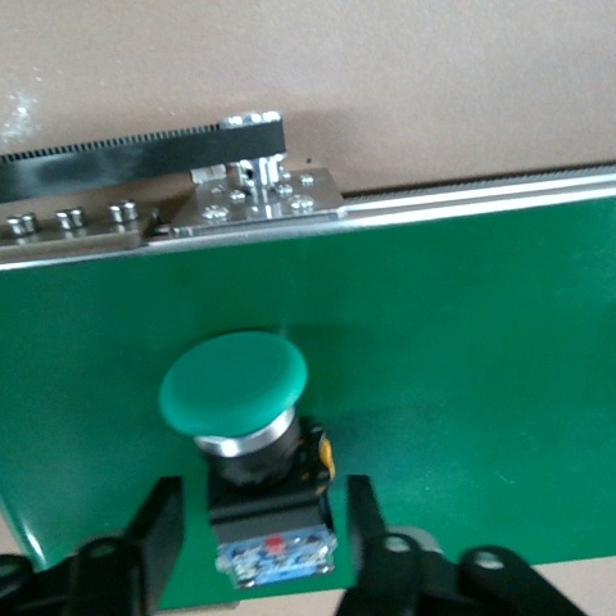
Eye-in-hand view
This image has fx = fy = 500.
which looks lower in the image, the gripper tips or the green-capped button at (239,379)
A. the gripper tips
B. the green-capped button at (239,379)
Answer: A.
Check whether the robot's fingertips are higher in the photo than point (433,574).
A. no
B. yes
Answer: B.
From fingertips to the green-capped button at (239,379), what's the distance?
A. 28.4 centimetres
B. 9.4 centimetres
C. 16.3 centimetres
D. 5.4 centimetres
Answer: D.
